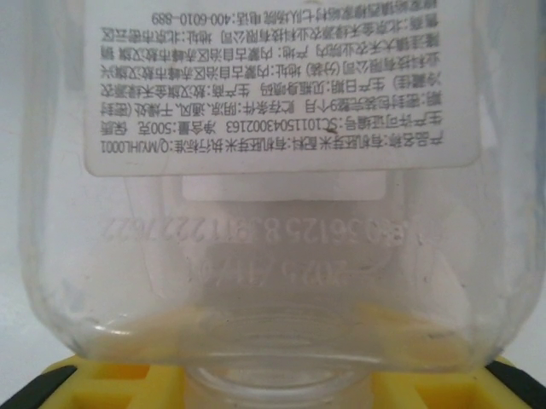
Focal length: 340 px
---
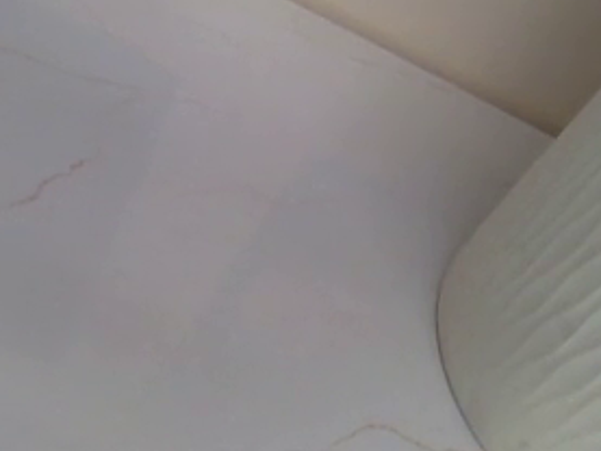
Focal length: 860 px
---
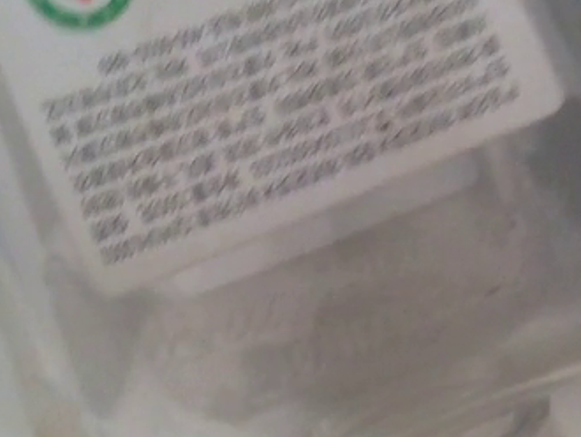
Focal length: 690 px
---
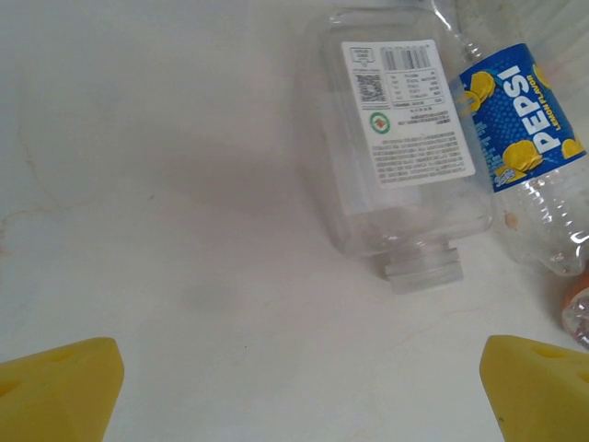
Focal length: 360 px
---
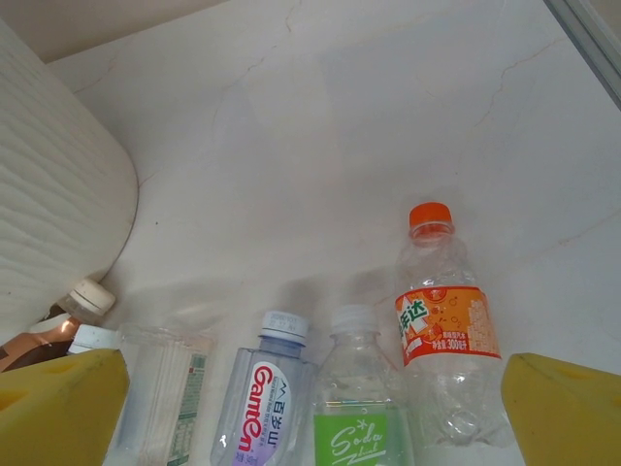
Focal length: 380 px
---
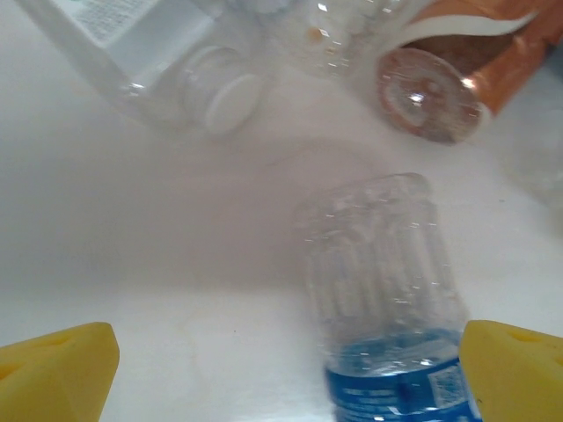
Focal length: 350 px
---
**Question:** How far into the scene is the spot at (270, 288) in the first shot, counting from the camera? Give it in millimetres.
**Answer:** 95

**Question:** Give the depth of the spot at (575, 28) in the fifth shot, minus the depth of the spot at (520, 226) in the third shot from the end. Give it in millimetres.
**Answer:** 125

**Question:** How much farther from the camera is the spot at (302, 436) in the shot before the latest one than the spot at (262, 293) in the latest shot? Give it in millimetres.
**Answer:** 69

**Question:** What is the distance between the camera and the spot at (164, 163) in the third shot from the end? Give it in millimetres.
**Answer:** 208

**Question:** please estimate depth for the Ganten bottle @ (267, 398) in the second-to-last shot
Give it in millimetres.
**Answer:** 225

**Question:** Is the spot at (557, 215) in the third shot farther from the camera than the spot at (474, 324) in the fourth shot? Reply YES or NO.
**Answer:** NO.

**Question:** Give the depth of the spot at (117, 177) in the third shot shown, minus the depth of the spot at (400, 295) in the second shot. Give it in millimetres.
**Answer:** -419

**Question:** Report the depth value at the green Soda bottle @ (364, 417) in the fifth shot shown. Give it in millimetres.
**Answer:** 211

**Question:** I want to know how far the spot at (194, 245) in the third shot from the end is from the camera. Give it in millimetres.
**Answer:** 203

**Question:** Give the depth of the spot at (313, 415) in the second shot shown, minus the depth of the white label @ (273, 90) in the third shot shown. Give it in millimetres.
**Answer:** 350

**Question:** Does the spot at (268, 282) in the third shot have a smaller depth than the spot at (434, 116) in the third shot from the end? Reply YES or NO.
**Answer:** YES.

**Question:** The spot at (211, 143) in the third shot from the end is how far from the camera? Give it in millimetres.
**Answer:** 218

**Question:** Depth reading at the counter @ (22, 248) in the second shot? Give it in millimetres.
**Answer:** 417

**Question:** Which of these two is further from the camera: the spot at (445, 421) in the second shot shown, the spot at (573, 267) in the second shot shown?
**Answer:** spot at (445, 421) in the second shot shown

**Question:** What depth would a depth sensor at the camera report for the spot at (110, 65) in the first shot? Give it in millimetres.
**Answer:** 98

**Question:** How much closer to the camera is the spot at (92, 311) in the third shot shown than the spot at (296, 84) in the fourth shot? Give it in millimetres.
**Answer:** 154

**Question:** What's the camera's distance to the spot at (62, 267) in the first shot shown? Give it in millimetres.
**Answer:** 97

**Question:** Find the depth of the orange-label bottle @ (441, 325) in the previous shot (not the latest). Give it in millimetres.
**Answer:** 223

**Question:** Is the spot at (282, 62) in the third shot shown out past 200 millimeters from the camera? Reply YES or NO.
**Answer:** NO.

